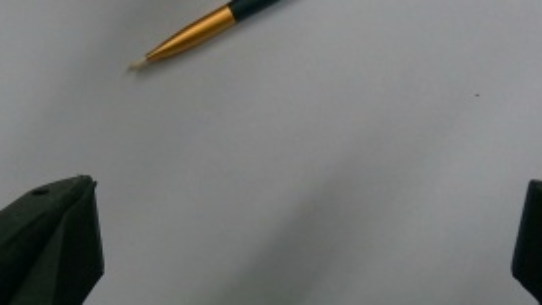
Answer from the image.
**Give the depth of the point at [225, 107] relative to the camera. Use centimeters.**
16.2 cm

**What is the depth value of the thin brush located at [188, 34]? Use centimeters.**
15.8 cm

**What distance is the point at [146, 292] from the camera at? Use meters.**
0.161 m

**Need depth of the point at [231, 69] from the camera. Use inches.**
6.4 in

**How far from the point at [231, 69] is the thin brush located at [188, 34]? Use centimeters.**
2.0 cm

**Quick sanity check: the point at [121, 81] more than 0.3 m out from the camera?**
no

